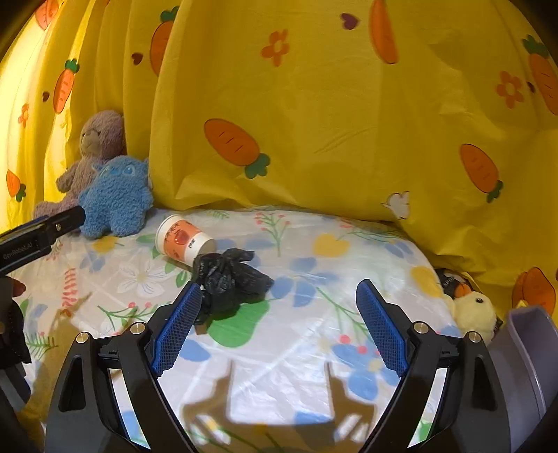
the point at (144, 76) vs the point at (156, 324), which is further away
the point at (144, 76)
Is the point at (108, 314) more remote from the camera than the point at (155, 98)? (Y/N)
N
The point at (155, 98) to the point at (156, 324), how far in centimeters?
40.1 centimeters
So how far away from us is the point at (350, 165) in this picture in centimeters?
32.8 centimeters
How much farther into the scene does the point at (254, 52) lie than the point at (121, 317) in centimeters?
11.4 centimeters
How far from the point at (121, 317) is the point at (108, 314) in centimeters?
2.3 centimeters
